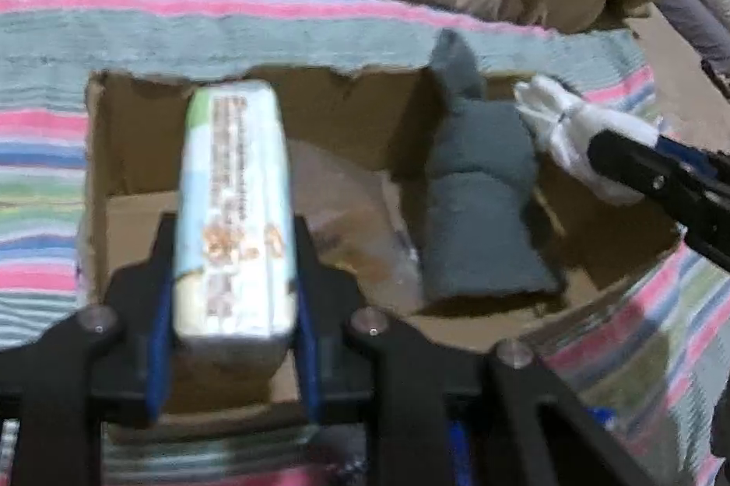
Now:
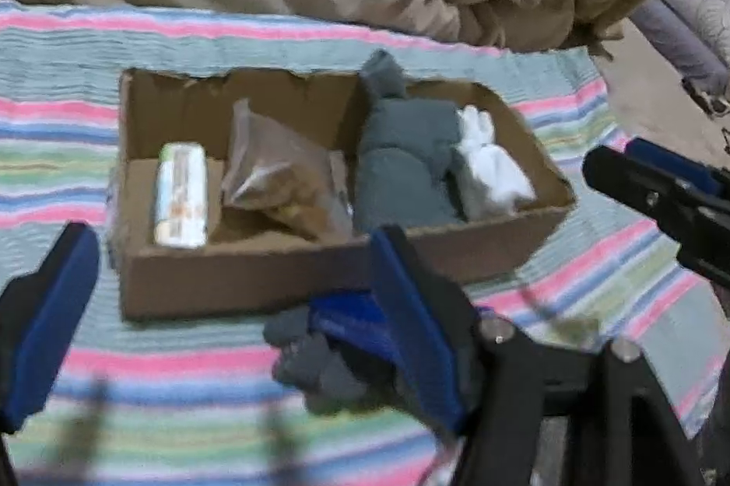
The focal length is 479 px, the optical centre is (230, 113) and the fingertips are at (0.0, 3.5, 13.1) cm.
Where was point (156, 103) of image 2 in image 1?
[139, 118]
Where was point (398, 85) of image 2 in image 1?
[474, 81]
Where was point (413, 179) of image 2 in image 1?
[501, 215]
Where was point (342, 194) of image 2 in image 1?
[401, 233]
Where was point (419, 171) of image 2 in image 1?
[507, 203]
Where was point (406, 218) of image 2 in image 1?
[494, 274]
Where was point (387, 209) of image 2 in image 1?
[471, 263]
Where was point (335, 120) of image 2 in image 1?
[387, 129]
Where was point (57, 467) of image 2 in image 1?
out of view
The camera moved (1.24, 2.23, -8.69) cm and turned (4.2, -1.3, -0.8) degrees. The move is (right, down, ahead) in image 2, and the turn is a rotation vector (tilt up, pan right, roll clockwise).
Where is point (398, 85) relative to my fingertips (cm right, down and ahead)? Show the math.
In image 1: (474, 81)
Lens distortion: too large to triangulate
Depth by eye ≈ 29.0 cm
Right of the camera ≈ 10.6 cm
Down from the camera ≈ -1.8 cm
From the fingertips = (right, down, depth) - fingertips = (10.6, -1.8, 29.0) - (0.0, 3.5, 13.1) = (10.6, -5.3, 15.9) cm
Between the fingers? no
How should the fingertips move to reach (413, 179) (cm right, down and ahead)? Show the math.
In image 1: (501, 215)
Lens distortion: too large to triangulate
Depth by eye ≈ 25.8 cm
Right of the camera ≈ 10.5 cm
Down from the camera ≈ 3.8 cm
From the fingertips = (right, down, depth) - fingertips = (10.5, 3.8, 25.8) - (0.0, 3.5, 13.1) = (10.5, 0.3, 12.7) cm
Between the fingers? no
